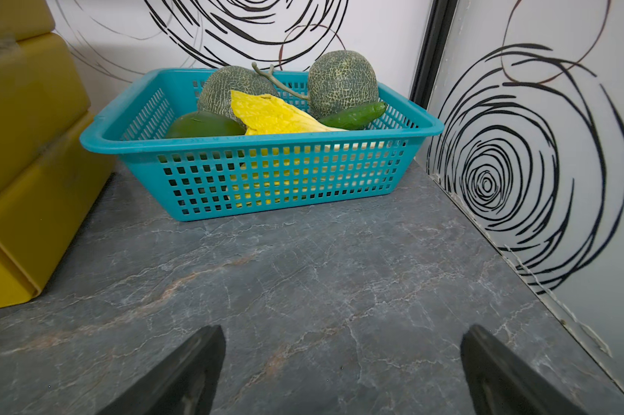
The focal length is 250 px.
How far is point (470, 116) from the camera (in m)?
0.41
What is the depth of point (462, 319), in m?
0.22
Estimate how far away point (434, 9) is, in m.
0.43
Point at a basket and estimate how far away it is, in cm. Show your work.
Location: (228, 175)
Opposite edges: (82, 144), (420, 144)
Apparent span = 420 - 82 = 338 px
Actual span ≈ 31.1 cm
Distance = focal length · actual span / apparent span = 250 · 31.1 / 338 = 23.0 cm
